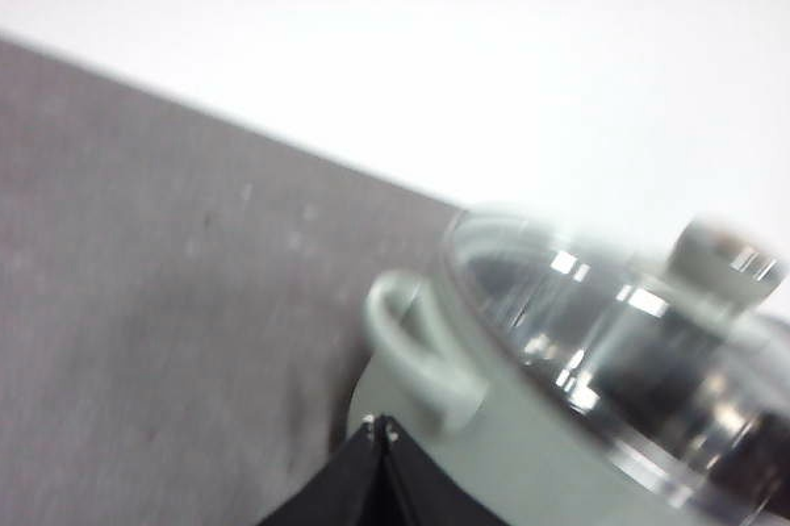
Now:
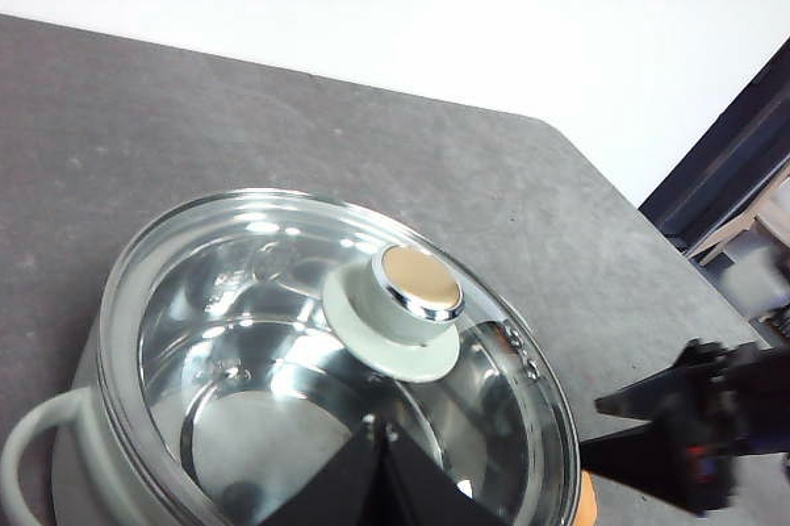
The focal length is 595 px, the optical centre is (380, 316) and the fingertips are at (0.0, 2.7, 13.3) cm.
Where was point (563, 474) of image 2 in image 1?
out of view
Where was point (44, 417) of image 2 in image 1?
[392, 291]
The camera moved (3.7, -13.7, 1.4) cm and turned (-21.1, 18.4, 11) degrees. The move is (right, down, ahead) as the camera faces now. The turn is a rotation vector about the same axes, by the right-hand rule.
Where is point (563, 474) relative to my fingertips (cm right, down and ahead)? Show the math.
In image 1: out of view, so can't triangulate
Estimated depth ≈ 30.0 cm
Right of the camera = (x - centre x) · depth / focal length = (563 - 380) · 30.0 / 595 = 9.2 cm
Down from the camera = (y - centre y) · depth / focal length = (474 - 316) · 30.0 / 595 = 8.0 cm
From the fingertips = (right, down, depth) - fingertips = (9.2, 8.0, 30.0) - (0.0, 2.7, 13.3) = (9.2, 5.3, 16.7) cm
Would the fingertips close on that exact spot? no
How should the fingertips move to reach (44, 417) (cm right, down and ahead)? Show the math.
In image 1: (392, 291)
Lens distortion: small
Corrected for the turn = (392, 291) rotated by (21.1, -18.4, -11) degrees = (157, 67)
Parallax in y = 67 - 417 = -350 px
Pixels from centre = 67 - 316 = -249 px
Depth = (focal length · move down - pixels from centre · move ahead) / parallax = (595 · (-13.7) - (-249) · 1.4) / (-350) = (-8151.5 - (-348.6)) / (-350) = -7802.9 / (-350) = 22.3 cm
Right of the camera = (x - centre x) · depth / focal length = (44 - 380) · 22.3 / 595 = -12.6 cm
Down from the camera = (y - centre y) · depth / focal length = (417 - 316) · 22.3 / 595 = 3.8 cm
From the fingertips = (right, down, depth) - fingertips = (-12.6, 3.8, 22.3) - (0.0, 2.7, 13.3) = (-12.6, 1.1, 9.0) cm
Would the fingertips close on that exact spot? no
